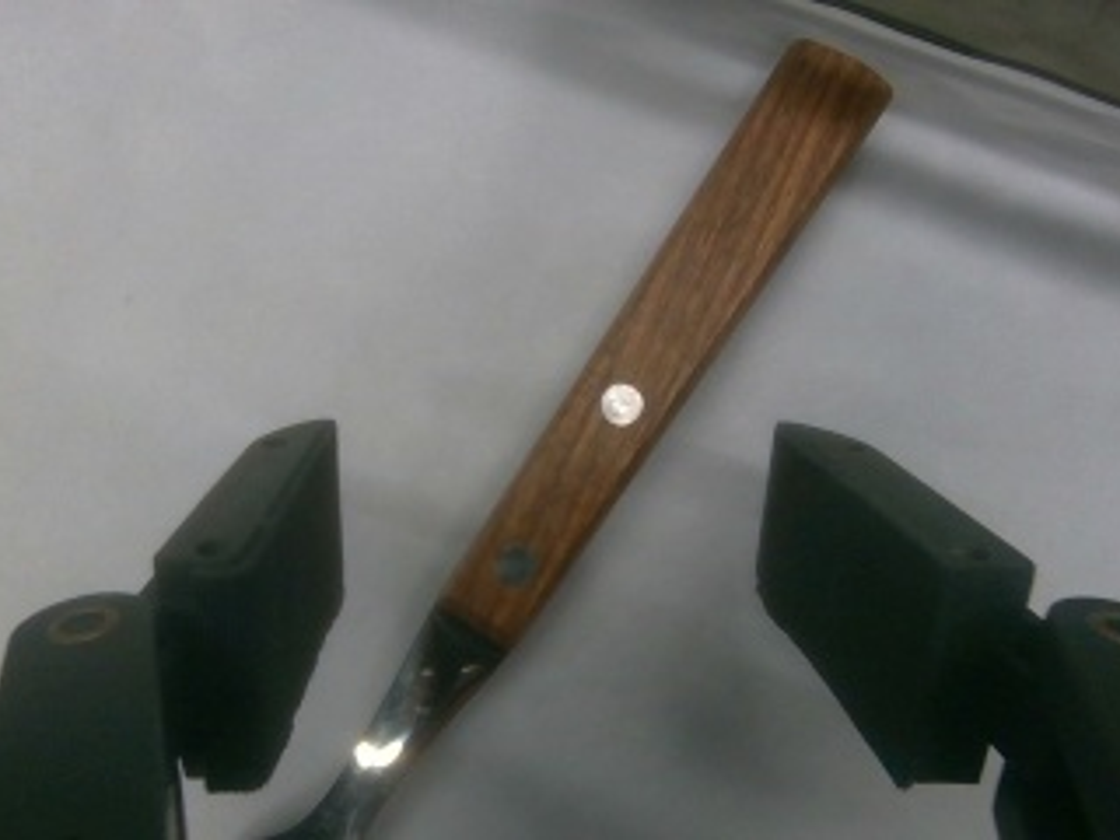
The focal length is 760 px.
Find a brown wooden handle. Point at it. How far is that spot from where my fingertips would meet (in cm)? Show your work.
Where the fingertips would meet: at (542, 464), depth ≈ 11.2 cm
Brown wooden handle: at (820, 99), depth ≈ 11.1 cm
Forward = object depth − fingertip depth = 11.1 − 11.2 = -0.1 cm
Right of the fingertips ≈ 4.1 cm
Down from the fingertips ≈ -5.4 cm
Distance = √(forward² + right² + down²) = √((-0.1)² + 4.1² + (-5.4)²) = 6.8 cm
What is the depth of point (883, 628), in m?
0.073
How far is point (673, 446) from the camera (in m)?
0.118
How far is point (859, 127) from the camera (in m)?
0.110
